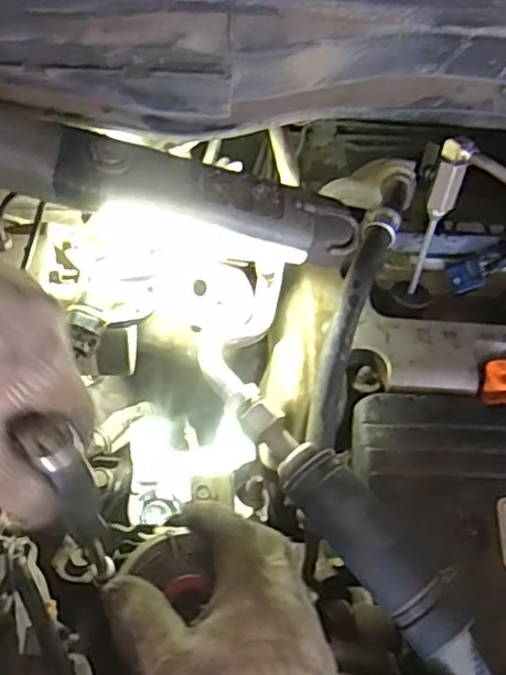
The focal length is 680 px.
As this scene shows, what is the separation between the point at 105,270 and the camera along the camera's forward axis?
1.717ft

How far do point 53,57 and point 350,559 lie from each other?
0.378m

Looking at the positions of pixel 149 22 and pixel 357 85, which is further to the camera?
pixel 357 85

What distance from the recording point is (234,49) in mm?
457

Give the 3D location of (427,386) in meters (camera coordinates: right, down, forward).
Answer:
(0.136, 0.039, 0.540)

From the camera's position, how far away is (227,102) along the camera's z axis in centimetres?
48.7

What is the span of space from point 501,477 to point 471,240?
8.50 inches

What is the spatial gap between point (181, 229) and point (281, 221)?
0.121m

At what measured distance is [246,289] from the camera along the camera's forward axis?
575 mm

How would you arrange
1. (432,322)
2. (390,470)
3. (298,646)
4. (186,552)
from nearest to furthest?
(298,646)
(186,552)
(390,470)
(432,322)

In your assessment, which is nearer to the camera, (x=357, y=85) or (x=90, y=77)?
(x=90, y=77)

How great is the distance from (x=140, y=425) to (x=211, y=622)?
0.297m

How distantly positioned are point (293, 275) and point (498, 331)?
17.6cm

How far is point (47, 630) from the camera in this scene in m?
0.361

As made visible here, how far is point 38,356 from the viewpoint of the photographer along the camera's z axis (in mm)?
294

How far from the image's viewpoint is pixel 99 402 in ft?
2.054

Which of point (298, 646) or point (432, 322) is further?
point (432, 322)

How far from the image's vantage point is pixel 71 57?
1.519 feet

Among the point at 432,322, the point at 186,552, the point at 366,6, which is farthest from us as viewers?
the point at 432,322

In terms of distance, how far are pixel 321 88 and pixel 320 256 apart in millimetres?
130

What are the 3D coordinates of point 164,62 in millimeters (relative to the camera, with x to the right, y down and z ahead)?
(-60, -184, 462)

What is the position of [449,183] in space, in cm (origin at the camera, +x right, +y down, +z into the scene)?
(14.3, -11.2, 50.9)

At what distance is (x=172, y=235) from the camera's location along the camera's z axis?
57.0 cm
